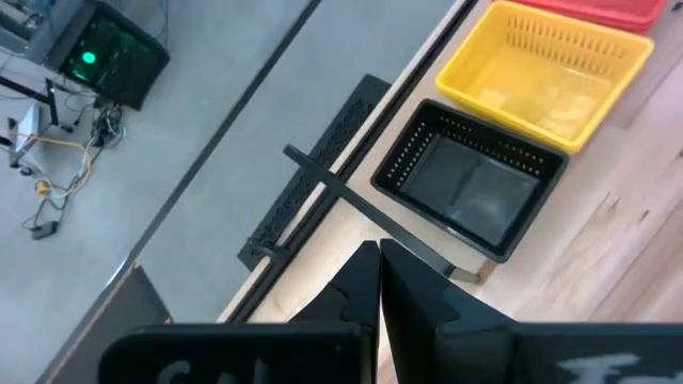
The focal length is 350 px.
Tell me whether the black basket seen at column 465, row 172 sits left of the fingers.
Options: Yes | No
No
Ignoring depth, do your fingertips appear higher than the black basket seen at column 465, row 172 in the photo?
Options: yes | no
no
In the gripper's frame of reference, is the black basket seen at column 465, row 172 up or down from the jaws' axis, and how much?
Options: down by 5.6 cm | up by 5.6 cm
down by 5.6 cm
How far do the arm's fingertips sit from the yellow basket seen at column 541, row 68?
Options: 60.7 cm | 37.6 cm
37.6 cm
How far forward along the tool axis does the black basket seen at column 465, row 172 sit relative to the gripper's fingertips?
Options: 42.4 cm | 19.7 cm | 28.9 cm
28.9 cm
